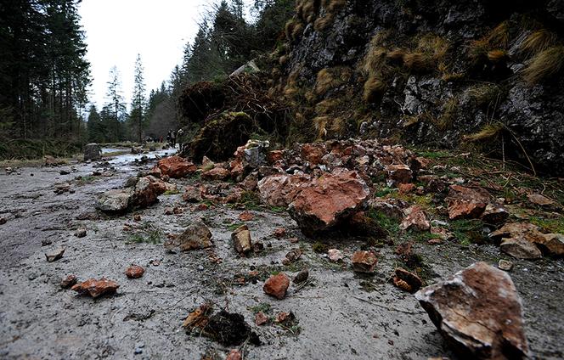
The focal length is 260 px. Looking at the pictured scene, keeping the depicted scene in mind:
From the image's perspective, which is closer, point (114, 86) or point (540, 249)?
point (540, 249)

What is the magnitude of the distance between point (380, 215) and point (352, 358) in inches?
67.4

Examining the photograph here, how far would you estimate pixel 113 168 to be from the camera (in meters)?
7.21

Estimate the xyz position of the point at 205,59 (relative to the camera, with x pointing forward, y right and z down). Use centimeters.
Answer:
(1661, -491, -767)

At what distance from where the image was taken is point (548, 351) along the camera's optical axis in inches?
40.5

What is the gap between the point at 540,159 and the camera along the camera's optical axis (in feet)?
11.0

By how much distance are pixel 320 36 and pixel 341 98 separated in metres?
2.81

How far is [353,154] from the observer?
4254 millimetres

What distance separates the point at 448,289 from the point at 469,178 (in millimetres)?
2704

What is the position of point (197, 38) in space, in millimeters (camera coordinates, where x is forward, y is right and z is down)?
(15094, -4902, -8203)

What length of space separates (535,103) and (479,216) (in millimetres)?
2561

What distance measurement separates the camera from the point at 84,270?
5.64 feet

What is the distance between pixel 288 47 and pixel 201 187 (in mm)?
8937

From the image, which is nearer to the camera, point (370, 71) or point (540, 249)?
point (540, 249)

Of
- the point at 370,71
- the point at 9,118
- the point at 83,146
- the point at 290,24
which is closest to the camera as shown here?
the point at 370,71

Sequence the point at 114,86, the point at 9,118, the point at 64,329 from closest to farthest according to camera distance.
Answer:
the point at 64,329, the point at 9,118, the point at 114,86

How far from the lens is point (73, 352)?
1064mm

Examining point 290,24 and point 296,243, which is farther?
point 290,24

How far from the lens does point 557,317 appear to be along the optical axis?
48.8 inches

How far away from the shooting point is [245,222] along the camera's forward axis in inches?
106

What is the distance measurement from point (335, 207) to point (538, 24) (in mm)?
4679

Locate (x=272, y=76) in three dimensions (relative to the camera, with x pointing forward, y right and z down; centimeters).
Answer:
(1084, -41, -430)

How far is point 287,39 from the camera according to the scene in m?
11.2
